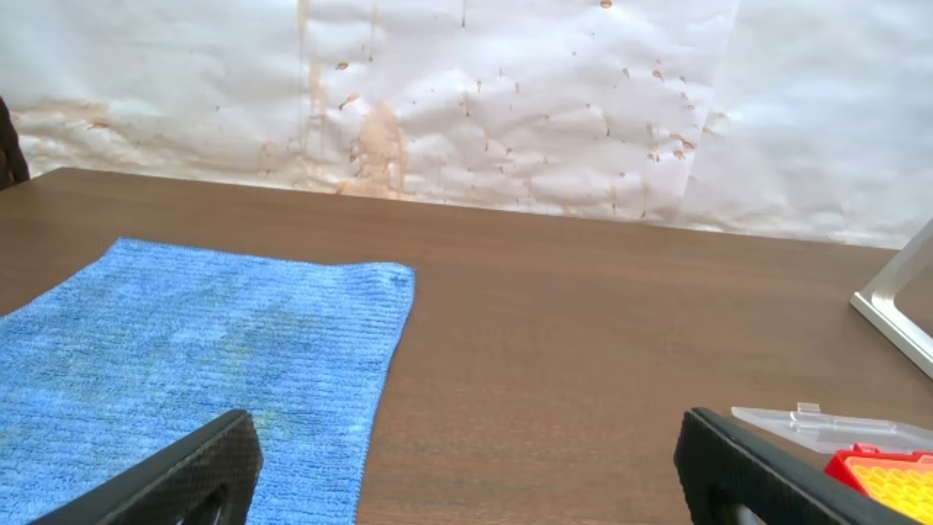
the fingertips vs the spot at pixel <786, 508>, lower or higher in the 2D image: Higher.
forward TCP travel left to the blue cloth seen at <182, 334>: 21.3 cm.
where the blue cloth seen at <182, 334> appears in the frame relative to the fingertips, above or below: Above.
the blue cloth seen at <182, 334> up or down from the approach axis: Down.
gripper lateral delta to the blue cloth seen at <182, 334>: 22.4 cm to the left.
